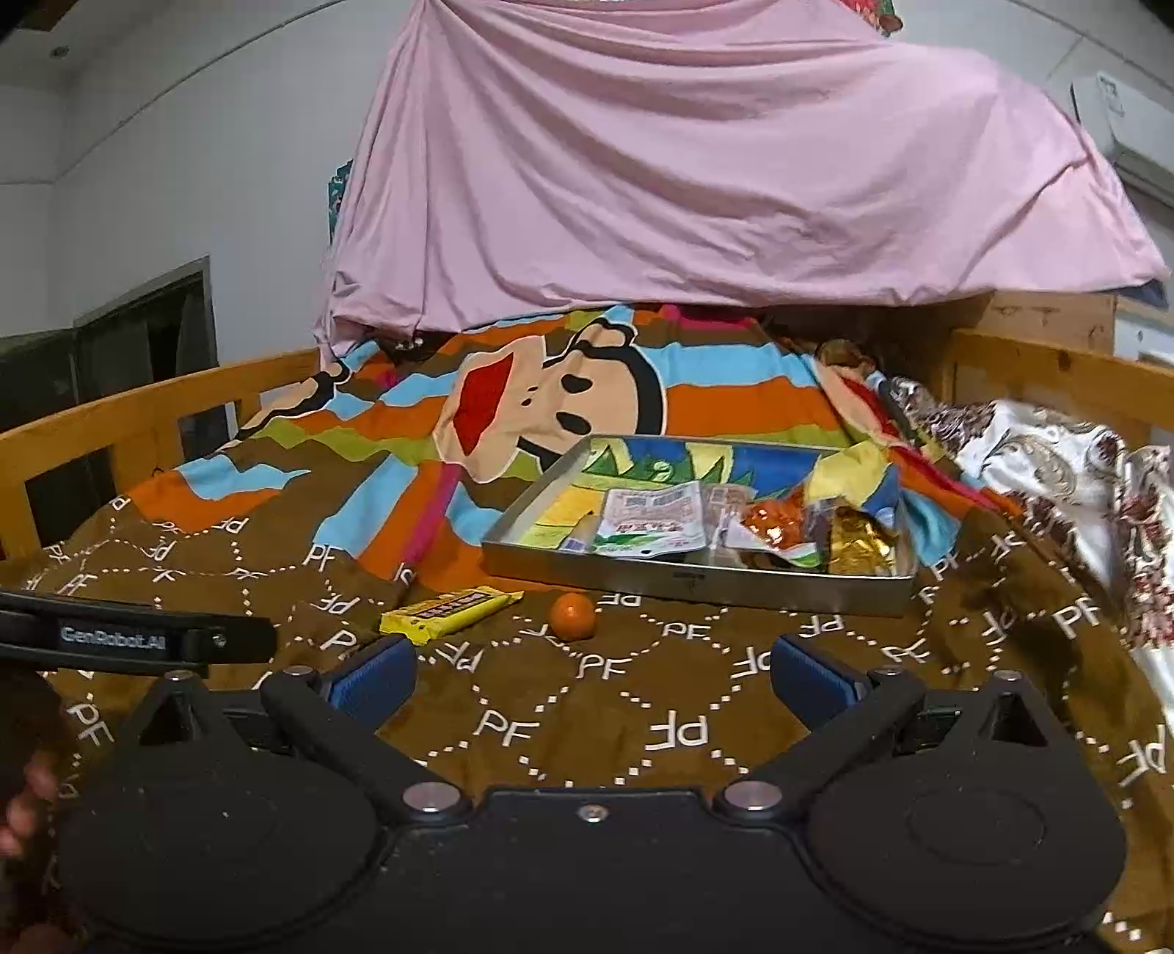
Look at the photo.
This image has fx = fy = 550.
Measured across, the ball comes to 34 mm.
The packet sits 369 mm from the camera.
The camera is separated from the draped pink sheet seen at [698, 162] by 751 mm.
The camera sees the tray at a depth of 394 mm.
